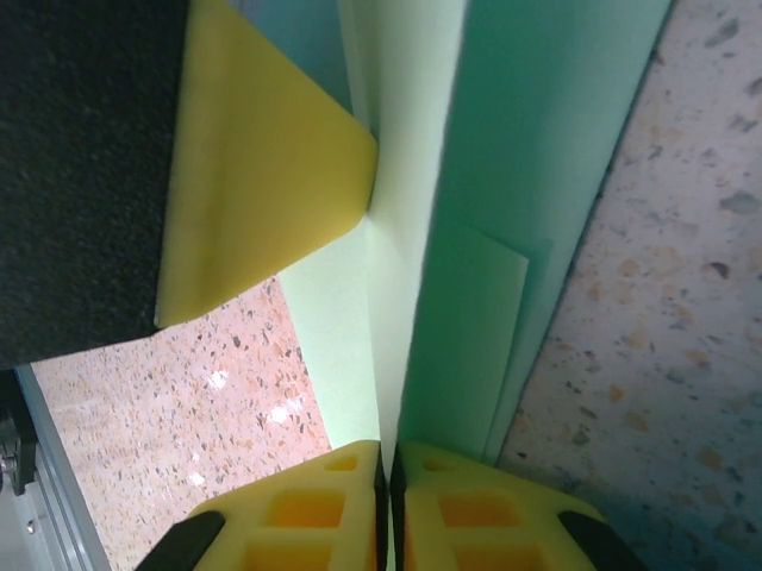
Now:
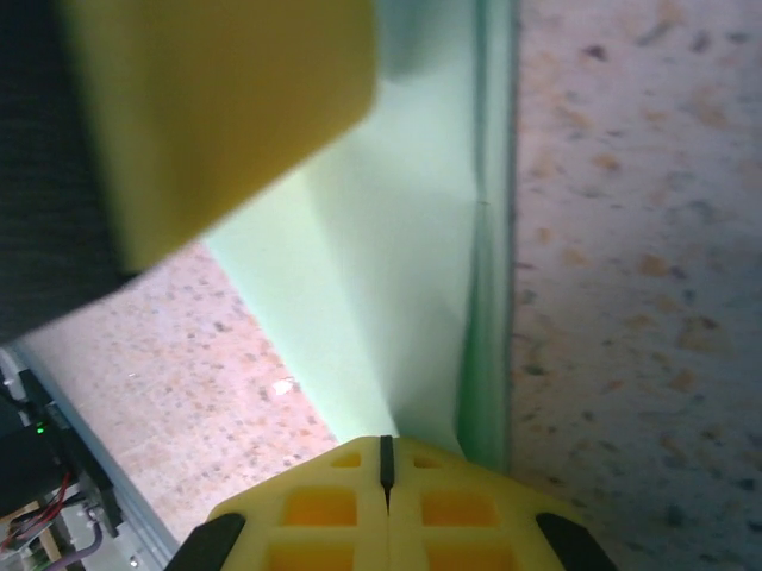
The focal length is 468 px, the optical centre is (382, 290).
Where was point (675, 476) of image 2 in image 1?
out of view
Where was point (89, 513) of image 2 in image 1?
[2, 463]
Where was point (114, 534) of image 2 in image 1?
[19, 492]
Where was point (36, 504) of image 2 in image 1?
out of view
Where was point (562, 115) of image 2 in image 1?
[670, 304]
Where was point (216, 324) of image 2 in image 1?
[233, 337]
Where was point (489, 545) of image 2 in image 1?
on the gripper
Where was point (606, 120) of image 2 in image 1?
[709, 325]
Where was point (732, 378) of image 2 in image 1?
out of view
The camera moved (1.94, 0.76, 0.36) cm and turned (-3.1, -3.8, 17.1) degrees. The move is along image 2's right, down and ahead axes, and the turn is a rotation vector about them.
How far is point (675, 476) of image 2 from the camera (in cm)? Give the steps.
Same point in image 1: out of view, so can't triangulate
Depth by eye ≈ 6.1 cm
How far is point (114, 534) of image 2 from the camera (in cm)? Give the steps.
Same point in image 1: (19, 492)
Lens distortion: small
Corrected for the turn = (19, 492) rotated by (3.1, 3.8, -17.1) degrees = (140, 541)
Shift in x = 140 − 114 = 26 px
Pixels from centre = 140 − 382 = -242 px
Depth = (focal length × move right − pixels from centre × move ahead) ÷ shift = (468 × 1.94 − (-242) × 0.36) ÷ 26 = (907.92 − (-87.12)) ÷ 26 = 995.04 ÷ 26 = 38.3 cm
